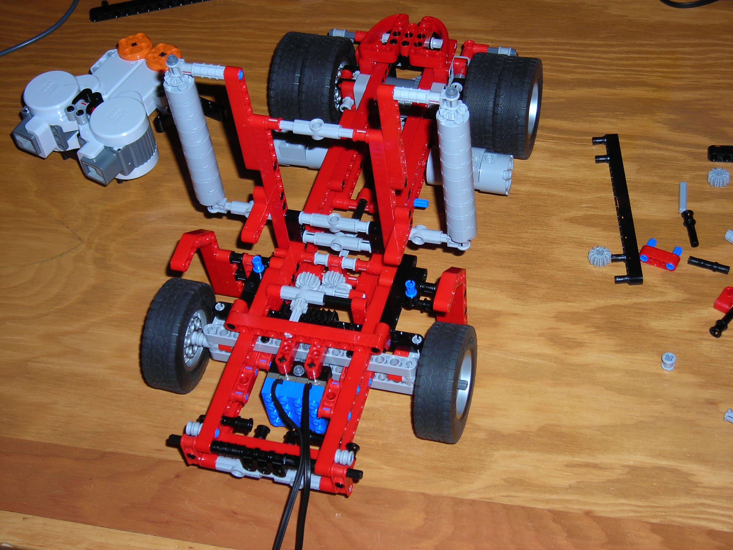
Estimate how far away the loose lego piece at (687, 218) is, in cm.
81.8
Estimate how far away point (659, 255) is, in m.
0.798
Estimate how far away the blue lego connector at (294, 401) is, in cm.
73.1
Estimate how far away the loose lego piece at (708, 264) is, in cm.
79.2
